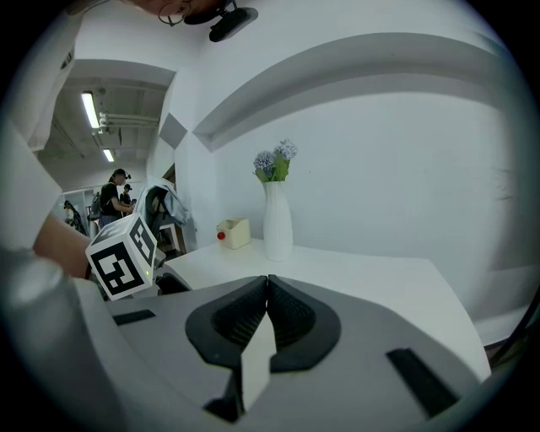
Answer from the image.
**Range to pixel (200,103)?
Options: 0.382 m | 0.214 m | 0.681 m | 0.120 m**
0.681 m

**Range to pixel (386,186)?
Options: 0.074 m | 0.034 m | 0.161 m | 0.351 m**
0.351 m

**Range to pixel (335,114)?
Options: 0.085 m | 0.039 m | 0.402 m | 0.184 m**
0.402 m

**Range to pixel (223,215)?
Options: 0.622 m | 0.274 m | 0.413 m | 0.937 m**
0.937 m

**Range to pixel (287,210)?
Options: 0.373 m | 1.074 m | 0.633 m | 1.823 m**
0.373 m

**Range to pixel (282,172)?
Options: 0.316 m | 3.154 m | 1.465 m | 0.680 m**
0.316 m

